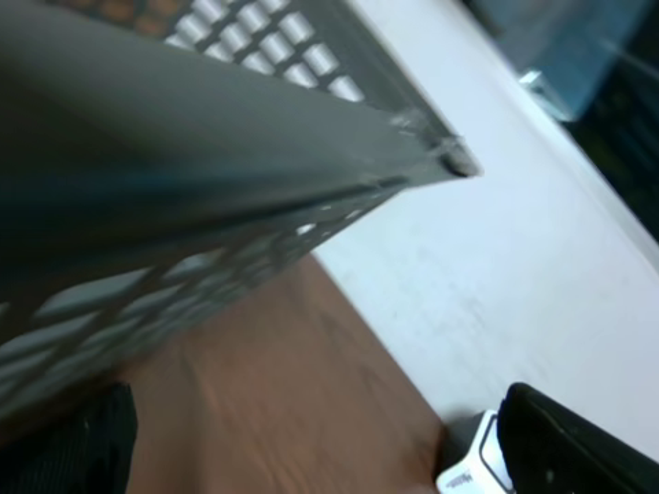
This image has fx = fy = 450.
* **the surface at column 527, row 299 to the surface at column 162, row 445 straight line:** 474 mm
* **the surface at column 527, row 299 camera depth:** 590 mm
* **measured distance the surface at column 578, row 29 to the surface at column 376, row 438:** 642 mm
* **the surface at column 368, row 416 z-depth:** 532 mm
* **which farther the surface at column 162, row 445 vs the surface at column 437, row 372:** the surface at column 437, row 372
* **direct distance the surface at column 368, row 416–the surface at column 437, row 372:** 165 mm
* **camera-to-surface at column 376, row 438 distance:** 517 mm
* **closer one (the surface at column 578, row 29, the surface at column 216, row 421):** the surface at column 216, row 421
